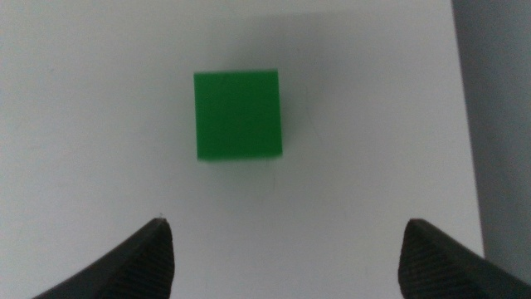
With the gripper opened to 0.063 metres, will the green cube fit between the fingers?
Yes.
Give me the range from the camera to the green cube.
Maybe 0.219 metres.
